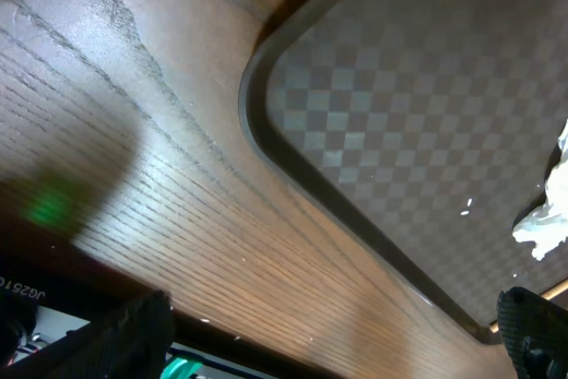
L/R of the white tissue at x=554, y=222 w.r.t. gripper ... right
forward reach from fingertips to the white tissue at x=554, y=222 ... 6.9in
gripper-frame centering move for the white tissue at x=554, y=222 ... right by 7.2in; down by 3.3in
